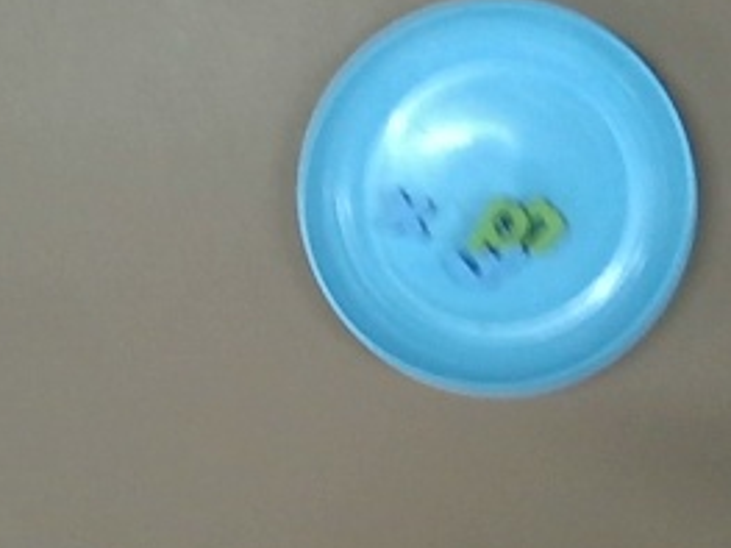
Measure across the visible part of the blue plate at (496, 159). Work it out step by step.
Real size ~ 20.1 cm
Opposite edges: (298, 194), (696, 194)
Size in pixels = 696 - 298 = 398 px
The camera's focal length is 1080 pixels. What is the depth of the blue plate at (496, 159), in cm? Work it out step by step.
Depth = focal length * real size / size in pixels = 1080 * 20.1 / 398 = 54.5 cm
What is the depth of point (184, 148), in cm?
59.7
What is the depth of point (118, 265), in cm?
61.0
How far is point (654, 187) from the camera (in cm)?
54.1
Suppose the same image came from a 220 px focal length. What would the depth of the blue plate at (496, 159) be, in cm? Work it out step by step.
Depth = focal length * real size / size in pixels = 220 * 20.1 / 398 = 11.1 cm
